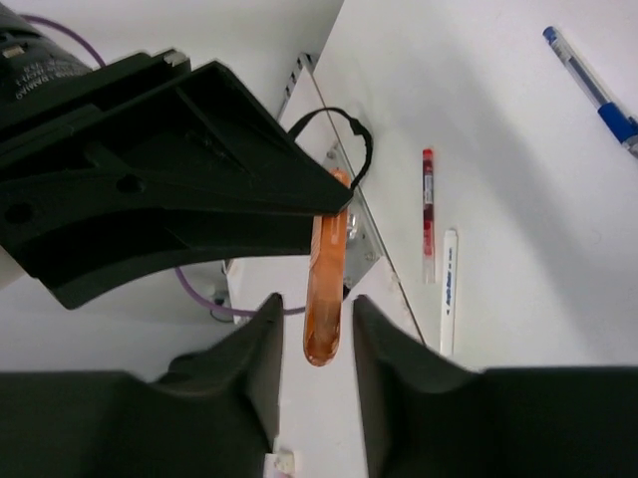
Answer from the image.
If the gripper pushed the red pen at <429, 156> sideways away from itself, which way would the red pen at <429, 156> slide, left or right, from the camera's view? Right
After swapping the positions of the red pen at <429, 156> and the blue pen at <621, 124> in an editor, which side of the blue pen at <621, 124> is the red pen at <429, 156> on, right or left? Right
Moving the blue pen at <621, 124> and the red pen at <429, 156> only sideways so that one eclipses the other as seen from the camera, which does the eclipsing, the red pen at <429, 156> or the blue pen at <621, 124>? The blue pen
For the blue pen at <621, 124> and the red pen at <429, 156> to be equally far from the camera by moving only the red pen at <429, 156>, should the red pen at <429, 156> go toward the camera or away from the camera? Toward the camera
